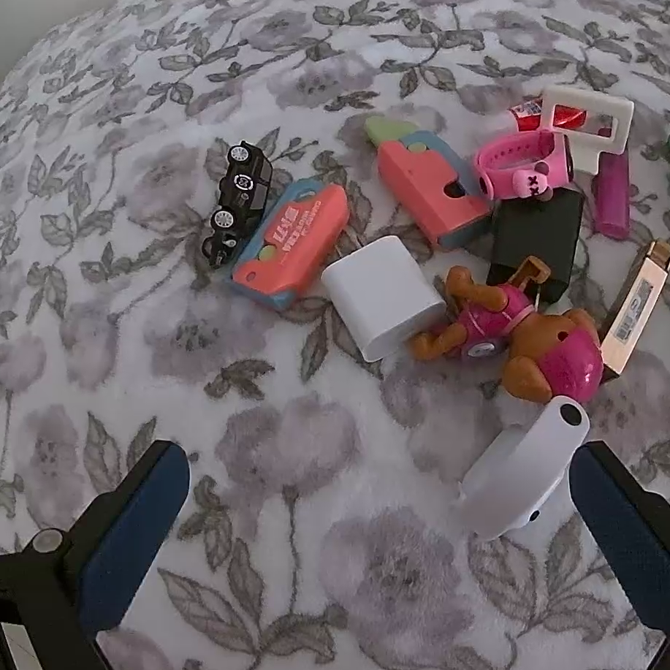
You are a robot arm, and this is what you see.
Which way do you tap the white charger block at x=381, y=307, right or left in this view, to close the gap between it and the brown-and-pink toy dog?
Right.

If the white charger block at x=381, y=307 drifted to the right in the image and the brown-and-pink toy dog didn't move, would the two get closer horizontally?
Yes.

